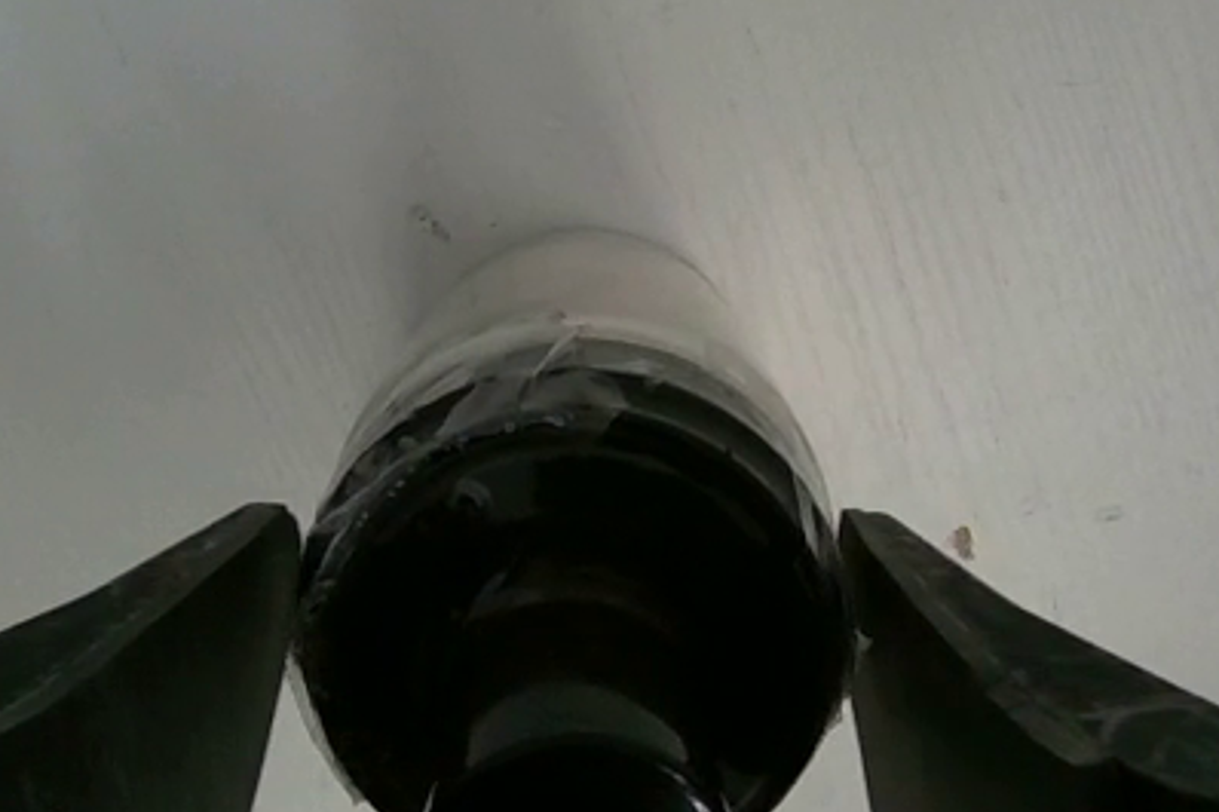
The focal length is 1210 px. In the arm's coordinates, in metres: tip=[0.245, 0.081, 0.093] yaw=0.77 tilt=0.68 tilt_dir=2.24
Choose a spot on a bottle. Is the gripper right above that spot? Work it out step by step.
Bottle: at (577, 641)
Spot straight below the gripper: (561, 536)
Offset right in the picture ≈ 0.001 m
Offset up in the picture ≈ 0.005 m (measured in the arm's xy plane; from this camera angle, the point appears below the landing spot)
Picture right, in the arm's axes = (cos(yaw), sin(yaw)) = (cos(0.77), sin(0.77)) = (0.718, 0.696)
Picture up, in the arm's axes = (-sin(yaw), cos(yaw)) = (-0.696, 0.718)
Move = offset right · picture right + offset up · picture up = 0.001 · (0.718, 0.696) + 0.005 · (-0.696, 0.718) = (-0.003, 0.004) m
New position = tip + move = (0.245, 0.081) + (-0.003, 0.004) = (0.242, 0.085) m
Distance to move = √((-0.003)² + 0.004²) = 0.005 m
Lined up (within 0.02 m)? 0.005 < 0.02, so yes
